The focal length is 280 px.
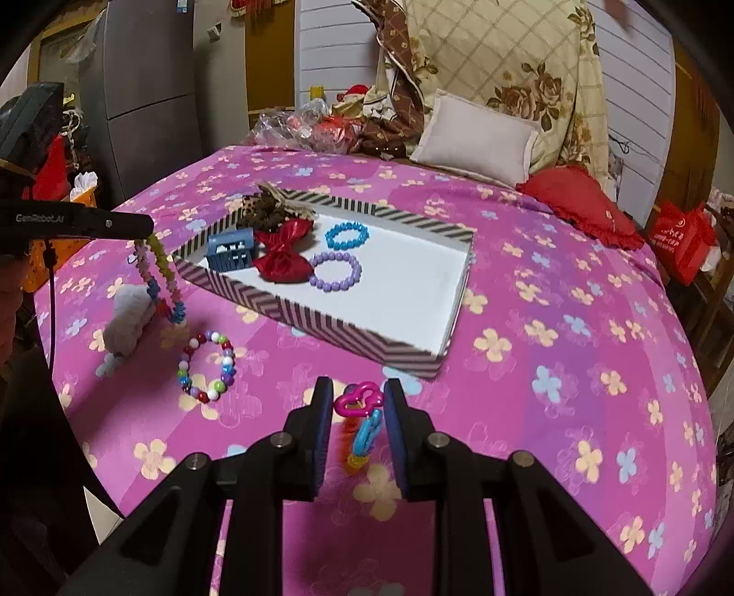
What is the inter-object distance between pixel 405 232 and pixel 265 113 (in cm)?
84.0

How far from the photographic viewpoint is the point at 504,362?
0.785ft

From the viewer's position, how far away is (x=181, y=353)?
0.237 m

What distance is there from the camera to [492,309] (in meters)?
0.292

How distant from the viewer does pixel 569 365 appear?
9.21 inches

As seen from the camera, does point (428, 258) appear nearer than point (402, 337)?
No

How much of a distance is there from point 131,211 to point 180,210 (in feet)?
0.737

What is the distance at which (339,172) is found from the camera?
626mm

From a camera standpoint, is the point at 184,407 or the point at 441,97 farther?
the point at 441,97

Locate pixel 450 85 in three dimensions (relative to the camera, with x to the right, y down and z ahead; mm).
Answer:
(376, -888, 777)

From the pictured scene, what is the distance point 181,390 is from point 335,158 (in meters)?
0.749

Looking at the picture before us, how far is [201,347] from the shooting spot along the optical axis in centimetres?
24.5

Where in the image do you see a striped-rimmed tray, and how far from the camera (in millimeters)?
(321, 316), 229 millimeters

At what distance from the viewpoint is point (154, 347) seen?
0.788ft

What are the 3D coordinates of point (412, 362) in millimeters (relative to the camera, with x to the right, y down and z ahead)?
(46, 39, 217)

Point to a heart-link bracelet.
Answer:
[360, 413]

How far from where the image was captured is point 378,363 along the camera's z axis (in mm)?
239

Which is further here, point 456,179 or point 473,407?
point 456,179

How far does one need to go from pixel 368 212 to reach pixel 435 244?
10.9 centimetres

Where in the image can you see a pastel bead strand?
(161,275)
